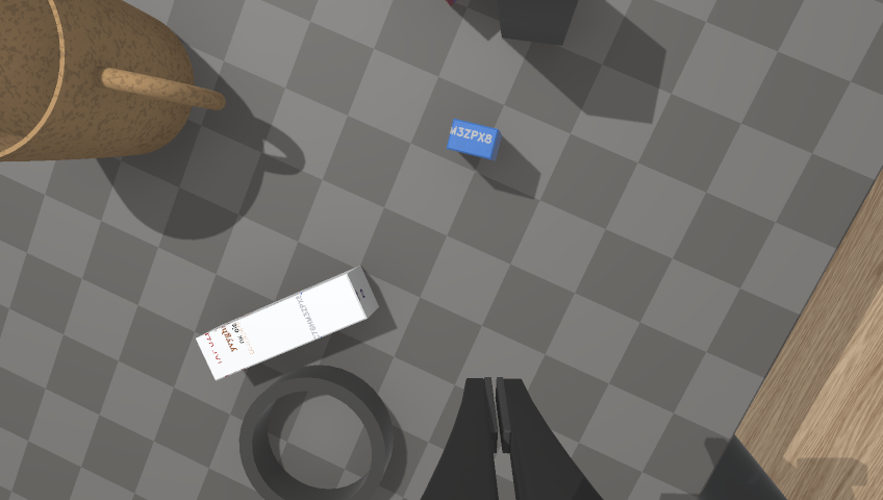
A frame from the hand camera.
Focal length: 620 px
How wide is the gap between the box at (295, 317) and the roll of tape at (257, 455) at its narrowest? 17 mm.
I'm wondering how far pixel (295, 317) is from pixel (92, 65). 164 mm.
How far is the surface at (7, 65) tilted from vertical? 3°.
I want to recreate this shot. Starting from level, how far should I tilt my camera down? 80°.
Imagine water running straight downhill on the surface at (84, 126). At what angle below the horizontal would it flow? 88°.
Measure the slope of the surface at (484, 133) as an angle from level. 1°.
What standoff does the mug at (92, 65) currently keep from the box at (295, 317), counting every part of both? 110 mm.
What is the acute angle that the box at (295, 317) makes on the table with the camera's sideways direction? 24°.
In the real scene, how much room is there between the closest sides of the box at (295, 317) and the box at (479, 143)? 92 mm.
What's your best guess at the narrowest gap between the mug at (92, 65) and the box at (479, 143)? 122 mm.
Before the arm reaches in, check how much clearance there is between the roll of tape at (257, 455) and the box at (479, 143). 155 mm.
